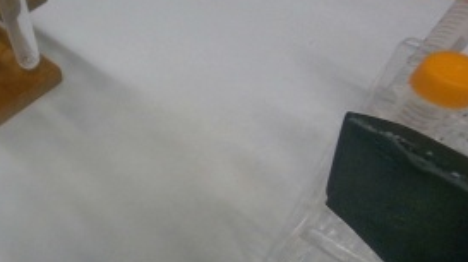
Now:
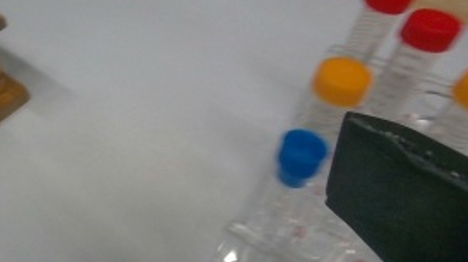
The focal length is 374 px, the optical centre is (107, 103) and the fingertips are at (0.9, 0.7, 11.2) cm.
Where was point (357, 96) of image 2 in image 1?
out of view
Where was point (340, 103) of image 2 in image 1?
[448, 103]
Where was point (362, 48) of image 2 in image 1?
[446, 43]
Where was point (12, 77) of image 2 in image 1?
[46, 57]
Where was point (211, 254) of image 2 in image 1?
[262, 256]
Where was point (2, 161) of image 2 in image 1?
[34, 145]
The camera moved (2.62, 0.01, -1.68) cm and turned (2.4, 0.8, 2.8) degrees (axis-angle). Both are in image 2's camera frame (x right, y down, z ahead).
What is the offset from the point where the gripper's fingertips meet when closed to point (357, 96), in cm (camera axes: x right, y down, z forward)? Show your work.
Match in image 1: out of view, so can't triangulate
Depth by eye: about 15.1 cm
Right of the camera = (x - centre x) * depth / focal length = (357 - 107) * 15.1 / 374 = 10.1 cm
Down from the camera = (y - centre y) * depth / focal length = (96 - 103) * 15.1 / 374 = -0.3 cm
Offset = (right, down, depth) - fingertips = (10.1, -0.3, 15.1) - (0.9, 0.7, 11.2) = (9.2, -1.0, 3.9) cm
Would the fingertips close on that exact spot? no
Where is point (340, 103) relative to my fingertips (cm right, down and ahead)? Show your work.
Match in image 1: (448, 103)
Lens distortion: small
Without the rotation = (448, 103) rotated by (-2.4, -0.8, -2.8) degrees = (439, 102)
Shift in x = 439 - 340 = 99 px
Pixels from centre = 439 - 107 = 332 px
Depth = (focal length * move right - pixels from centre * move ahead) / shift = (374 * 2.62 - 332 * (-1.68)) / 99 = (979.88 - (-557.76)) / 99 = 1537.64 / 99 = 15.5 cm
Right of the camera = (x - centre x) * depth / focal length = (340 - 107) * 15.5 / 374 = 9.7 cm
Down from the camera = (y - centre y) * depth / focal length = (103 - 103) * 15.5 / 374 = 0.0 cm
Offset = (right, down, depth) - fingertips = (9.7, 0.0, 15.5) - (0.9, 0.7, 11.2) = (8.8, -0.7, 4.3) cm
Would the fingertips close on that exact spot? no
